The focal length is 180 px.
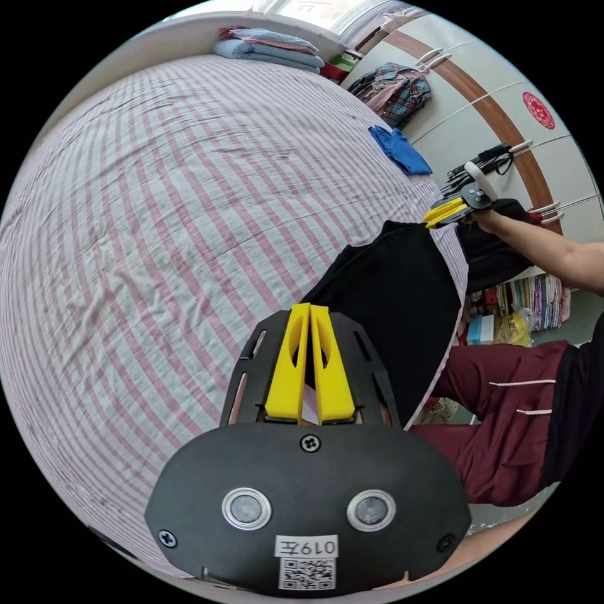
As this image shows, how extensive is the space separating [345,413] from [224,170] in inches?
12.31

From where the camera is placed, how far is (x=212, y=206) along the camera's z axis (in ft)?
0.63

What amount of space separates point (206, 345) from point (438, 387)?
0.61 meters

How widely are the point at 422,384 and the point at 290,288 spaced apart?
1.041ft

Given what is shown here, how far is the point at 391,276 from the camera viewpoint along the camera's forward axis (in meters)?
0.30

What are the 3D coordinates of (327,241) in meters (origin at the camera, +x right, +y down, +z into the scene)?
(0.034, -0.097, 0.254)

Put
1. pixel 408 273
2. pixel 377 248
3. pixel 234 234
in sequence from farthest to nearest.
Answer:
1. pixel 408 273
2. pixel 377 248
3. pixel 234 234

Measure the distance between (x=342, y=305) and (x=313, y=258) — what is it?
76mm

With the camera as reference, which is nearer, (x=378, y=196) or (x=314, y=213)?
(x=314, y=213)

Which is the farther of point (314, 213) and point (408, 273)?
point (408, 273)

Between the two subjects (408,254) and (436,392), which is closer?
(408,254)

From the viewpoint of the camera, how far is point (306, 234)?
24.0cm

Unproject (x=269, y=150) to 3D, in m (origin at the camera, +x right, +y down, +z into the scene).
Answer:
(-0.063, -0.276, 0.239)

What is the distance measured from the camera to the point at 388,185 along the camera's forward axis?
1.244 ft

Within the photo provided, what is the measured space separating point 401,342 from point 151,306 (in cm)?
36.9

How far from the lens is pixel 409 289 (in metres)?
0.32

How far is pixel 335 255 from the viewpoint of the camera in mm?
256

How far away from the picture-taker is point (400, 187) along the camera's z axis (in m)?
0.41

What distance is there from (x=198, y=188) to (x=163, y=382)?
0.25 m

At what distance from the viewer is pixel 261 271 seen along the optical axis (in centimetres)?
20.9

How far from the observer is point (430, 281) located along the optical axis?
361 mm

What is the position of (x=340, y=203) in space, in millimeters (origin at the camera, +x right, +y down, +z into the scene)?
(65, -185, 286)

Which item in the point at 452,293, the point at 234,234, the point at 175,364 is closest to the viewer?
the point at 175,364
